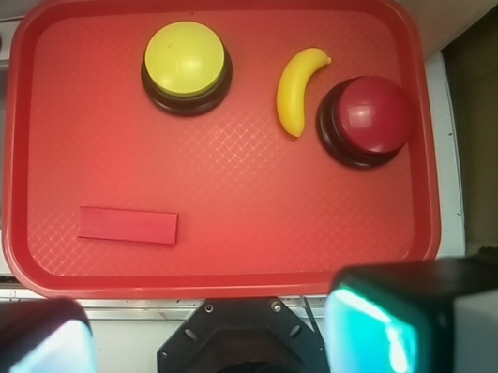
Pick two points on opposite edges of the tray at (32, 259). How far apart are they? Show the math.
True size ≈ 40.4 cm
Edges: (5, 148), (432, 135)
Apparent size = √((432 − 5)² + (148 − 135)²) = 427 px
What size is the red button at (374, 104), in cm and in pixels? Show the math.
True size ≈ 7.0 cm
Edges: (374, 77), (374, 156)
Apparent size = 156 − 77 = 79 px
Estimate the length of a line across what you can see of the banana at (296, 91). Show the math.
True size ≈ 8.3 cm
Edges: (282, 128), (314, 47)
Apparent size = √((314 − 282)² + (128 − 47)²) = 87 px
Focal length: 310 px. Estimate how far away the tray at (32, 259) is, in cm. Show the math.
Distance from the camera = focal length × true size ÷ apparent size = 310 × 40.4 ÷ 427 = 29.3 cm
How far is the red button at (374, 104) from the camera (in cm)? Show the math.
Distance from the camera = focal length × true size ÷ apparent size = 310 × 7.0 ÷ 79 = 27.5 cm
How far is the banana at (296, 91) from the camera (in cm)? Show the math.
Distance from the camera = focal length × true size ÷ apparent size = 310 × 8.3 ÷ 87 = 29.6 cm
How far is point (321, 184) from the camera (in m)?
0.295
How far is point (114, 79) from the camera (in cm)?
30.3
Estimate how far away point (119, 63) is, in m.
0.304
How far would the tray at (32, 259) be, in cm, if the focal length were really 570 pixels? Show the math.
Distance from the camera = focal length × true size ÷ apparent size = 570 × 40.4 ÷ 427 = 53.9 cm
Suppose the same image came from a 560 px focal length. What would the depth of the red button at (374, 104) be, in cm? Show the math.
Distance from the camera = focal length × true size ÷ apparent size = 560 × 7.0 ÷ 79 = 49.6 cm
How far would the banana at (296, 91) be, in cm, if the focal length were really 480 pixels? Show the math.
Distance from the camera = focal length × true size ÷ apparent size = 480 × 8.3 ÷ 87 = 45.8 cm
